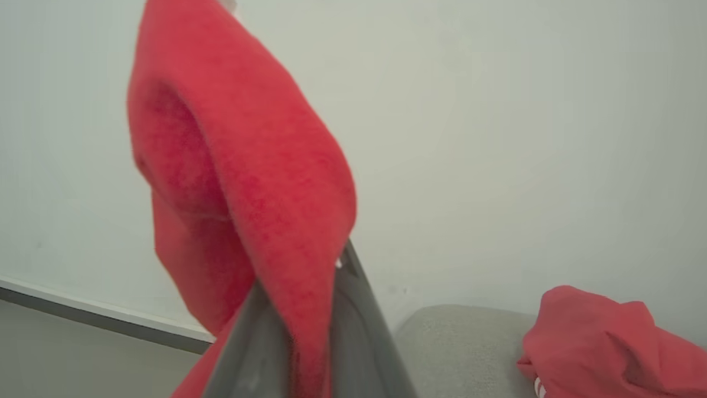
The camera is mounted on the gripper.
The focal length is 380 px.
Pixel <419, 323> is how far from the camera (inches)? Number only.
19.6

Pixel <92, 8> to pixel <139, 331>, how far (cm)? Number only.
64.8

